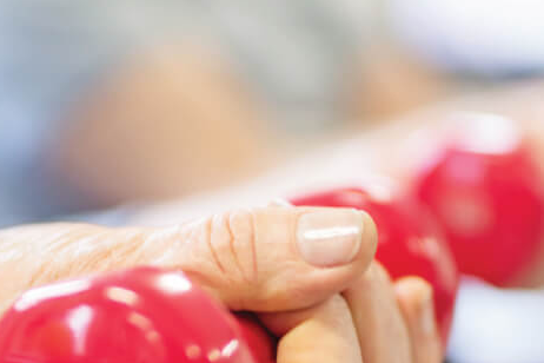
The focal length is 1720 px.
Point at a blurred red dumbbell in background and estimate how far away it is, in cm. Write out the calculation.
Position in the image: (484, 195)
Edges: (451, 117), (521, 281)
Size in pixels = √((521 - 451)² + (281 - 117)²) = 178 px
True size ≈ 7.3 cm
Distance from the camera = focal length · true size / size in pixels = 1720 · 7.3 / 178 = 70.5 cm
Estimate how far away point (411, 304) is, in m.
0.439
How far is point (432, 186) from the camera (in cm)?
70.0
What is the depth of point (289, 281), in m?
0.383
